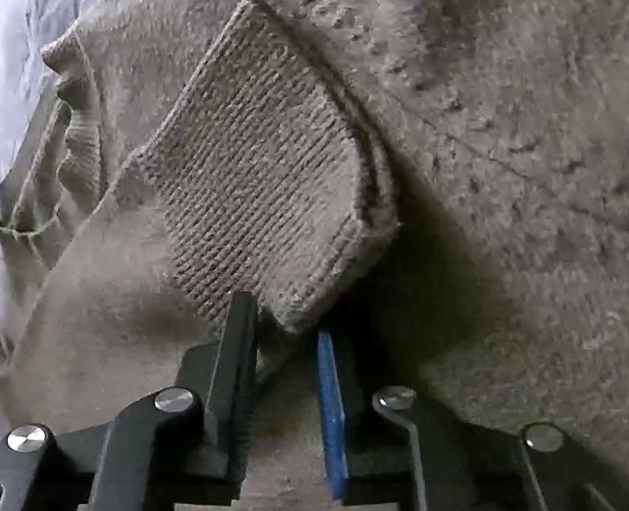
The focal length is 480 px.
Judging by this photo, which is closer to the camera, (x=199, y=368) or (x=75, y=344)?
(x=199, y=368)

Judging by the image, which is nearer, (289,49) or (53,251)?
(289,49)

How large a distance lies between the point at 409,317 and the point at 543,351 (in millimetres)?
30

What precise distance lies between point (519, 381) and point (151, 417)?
6.5 centimetres

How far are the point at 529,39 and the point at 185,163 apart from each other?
0.100 metres

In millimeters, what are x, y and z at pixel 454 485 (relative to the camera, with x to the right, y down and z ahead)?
(21, 35, 64)

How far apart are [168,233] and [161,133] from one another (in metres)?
0.031

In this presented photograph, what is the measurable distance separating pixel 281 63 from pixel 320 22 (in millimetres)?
14

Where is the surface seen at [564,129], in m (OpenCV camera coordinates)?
(0.042, -0.020, 0.071)

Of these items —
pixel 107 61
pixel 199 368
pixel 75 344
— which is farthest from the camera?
pixel 75 344

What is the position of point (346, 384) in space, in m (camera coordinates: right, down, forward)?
(0.006, 0.025, 0.091)

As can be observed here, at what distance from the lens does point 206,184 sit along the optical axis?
0.434ft

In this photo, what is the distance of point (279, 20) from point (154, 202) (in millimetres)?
72

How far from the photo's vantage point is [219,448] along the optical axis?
0.077m

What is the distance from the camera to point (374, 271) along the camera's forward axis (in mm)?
105

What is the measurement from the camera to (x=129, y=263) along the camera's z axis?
158 millimetres

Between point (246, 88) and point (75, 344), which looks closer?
point (246, 88)

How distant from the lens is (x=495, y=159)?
0.266 feet

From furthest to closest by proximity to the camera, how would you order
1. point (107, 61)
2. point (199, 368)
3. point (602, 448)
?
point (107, 61)
point (199, 368)
point (602, 448)

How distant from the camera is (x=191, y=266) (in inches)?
5.45

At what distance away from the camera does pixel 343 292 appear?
104 mm

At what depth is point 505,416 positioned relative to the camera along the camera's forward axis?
8.4 cm

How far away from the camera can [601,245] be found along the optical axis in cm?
6.9
